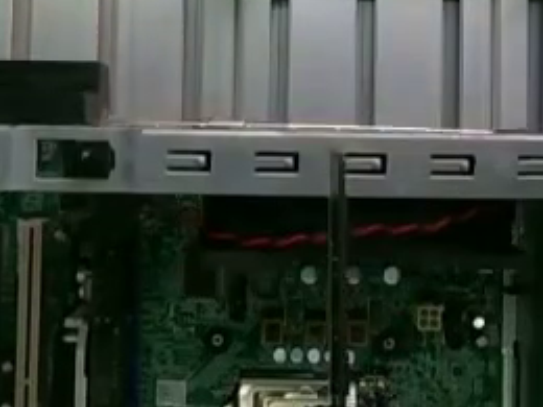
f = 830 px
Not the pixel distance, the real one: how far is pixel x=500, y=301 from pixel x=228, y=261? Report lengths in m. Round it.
Around 0.19 m, point to point.

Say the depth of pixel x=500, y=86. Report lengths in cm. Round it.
Depth: 37 cm.

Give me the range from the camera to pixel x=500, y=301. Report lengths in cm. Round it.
Somewhere near 37 cm.

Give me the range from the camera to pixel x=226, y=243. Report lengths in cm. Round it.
Maybe 23 cm.

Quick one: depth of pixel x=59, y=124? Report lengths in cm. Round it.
Its depth is about 22 cm.

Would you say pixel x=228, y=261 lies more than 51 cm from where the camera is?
No.

